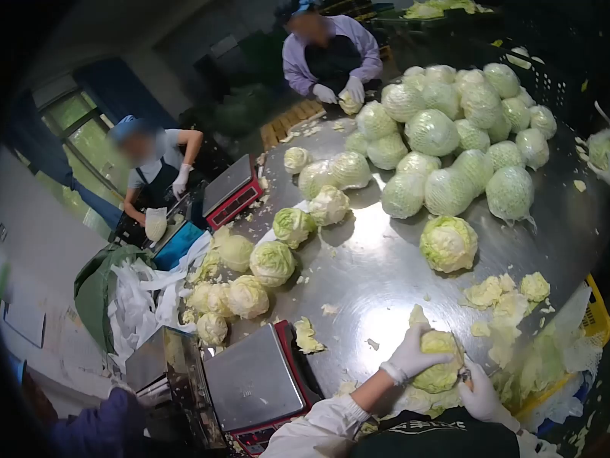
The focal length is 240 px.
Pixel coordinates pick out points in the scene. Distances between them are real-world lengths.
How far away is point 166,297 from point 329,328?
0.925 metres

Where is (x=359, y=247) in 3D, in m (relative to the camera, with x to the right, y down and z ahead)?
(0.154, 0.054, 0.652)

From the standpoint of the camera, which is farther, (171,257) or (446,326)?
(171,257)

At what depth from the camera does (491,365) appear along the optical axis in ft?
1.079

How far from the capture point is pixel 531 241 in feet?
1.328

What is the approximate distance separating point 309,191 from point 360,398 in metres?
0.615

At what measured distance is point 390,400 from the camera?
41.9 centimetres

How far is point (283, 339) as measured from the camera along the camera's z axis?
542mm

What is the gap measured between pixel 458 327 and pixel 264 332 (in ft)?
1.539

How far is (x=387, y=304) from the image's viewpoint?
52.8 centimetres

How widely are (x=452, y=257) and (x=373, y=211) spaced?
34.7 centimetres

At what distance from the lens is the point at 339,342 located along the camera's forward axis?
54.7cm

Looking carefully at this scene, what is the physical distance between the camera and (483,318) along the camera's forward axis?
38.9 cm

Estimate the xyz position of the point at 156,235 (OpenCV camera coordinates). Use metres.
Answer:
(-0.858, 0.028, 1.147)

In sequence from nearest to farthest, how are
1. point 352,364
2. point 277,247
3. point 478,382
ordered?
point 478,382 < point 352,364 < point 277,247

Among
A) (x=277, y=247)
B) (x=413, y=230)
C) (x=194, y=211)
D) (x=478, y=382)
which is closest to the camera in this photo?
(x=478, y=382)

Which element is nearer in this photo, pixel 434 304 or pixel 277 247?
pixel 434 304

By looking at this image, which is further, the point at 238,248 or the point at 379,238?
the point at 238,248

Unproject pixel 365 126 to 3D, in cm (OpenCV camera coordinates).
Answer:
(18.5, -33.4, 69.4)

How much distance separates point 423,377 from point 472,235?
0.309 meters

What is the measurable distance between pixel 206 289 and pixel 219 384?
0.362 metres

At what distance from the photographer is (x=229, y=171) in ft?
3.842

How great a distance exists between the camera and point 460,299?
17.26 inches
